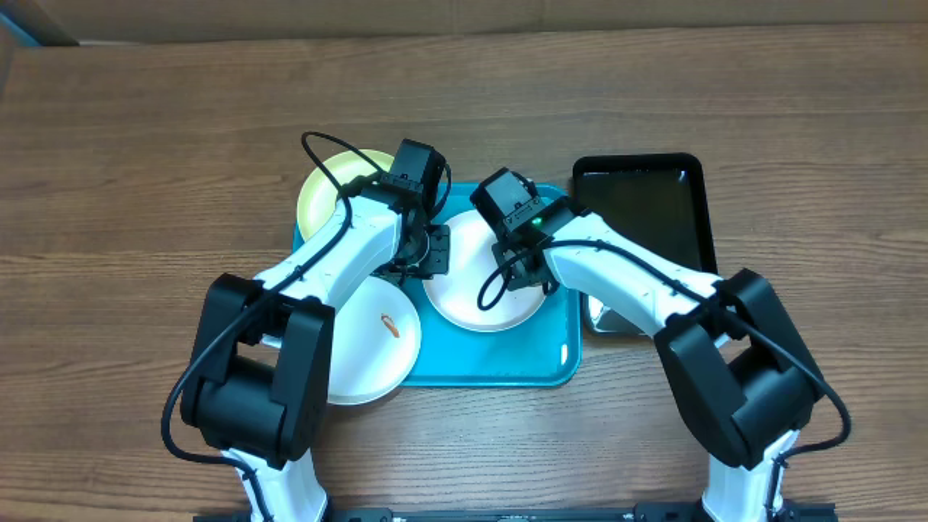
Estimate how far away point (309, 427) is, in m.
0.51
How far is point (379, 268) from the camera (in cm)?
83.7
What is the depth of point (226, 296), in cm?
48.2
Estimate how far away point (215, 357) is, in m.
0.48
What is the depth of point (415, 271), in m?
0.83
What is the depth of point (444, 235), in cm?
83.9
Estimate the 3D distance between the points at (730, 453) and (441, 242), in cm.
44.4
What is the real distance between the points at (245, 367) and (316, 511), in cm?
24.3
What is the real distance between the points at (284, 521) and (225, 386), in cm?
20.4
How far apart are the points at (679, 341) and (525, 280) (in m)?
0.37
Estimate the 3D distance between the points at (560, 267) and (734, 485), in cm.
24.7
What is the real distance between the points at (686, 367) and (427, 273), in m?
0.42
